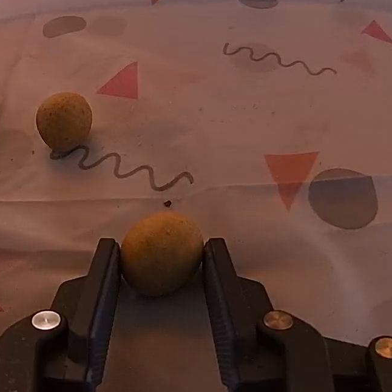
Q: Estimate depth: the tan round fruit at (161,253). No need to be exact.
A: roughly 0.11 meters
